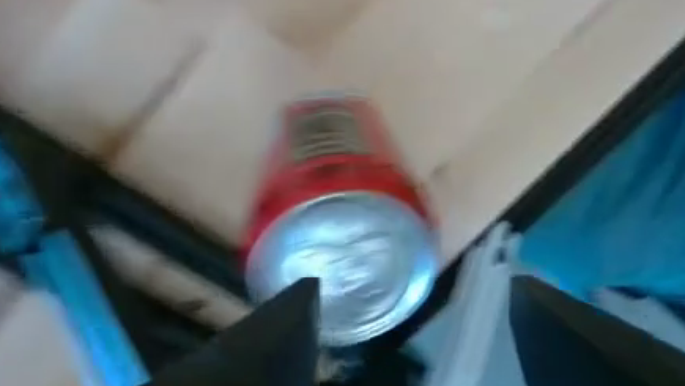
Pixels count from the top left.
[request] Which is the closer of the two, the red can at (336, 216) or the surface at (254, 304)?
[reply] The red can at (336, 216).
[request] Which is the closer of the two, the surface at (602, 13) or the surface at (640, 169)?
[reply] The surface at (602, 13).
[request] Which is the closer of the two, the surface at (435, 163) or the surface at (112, 10)?
[reply] The surface at (112, 10).
